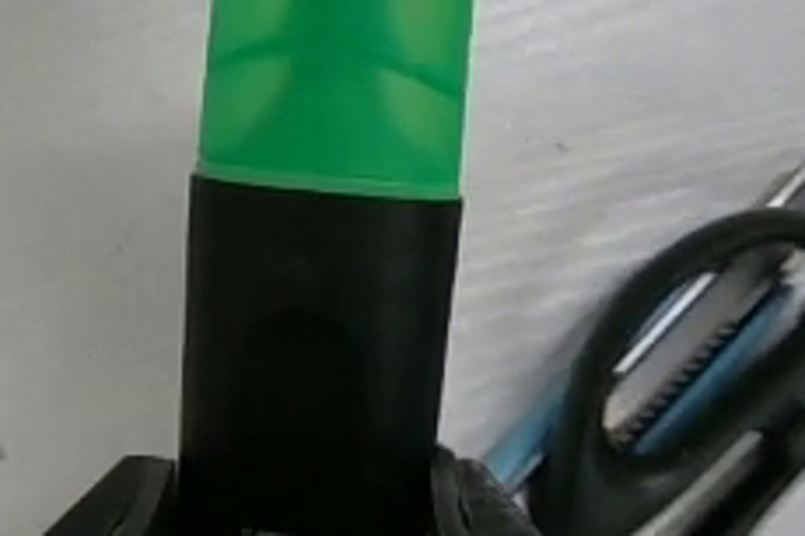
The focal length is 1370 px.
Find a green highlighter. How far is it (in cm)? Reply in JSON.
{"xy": [327, 211], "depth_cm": 12.8}
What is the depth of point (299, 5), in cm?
12.5
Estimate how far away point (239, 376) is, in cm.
13.2
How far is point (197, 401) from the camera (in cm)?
13.4
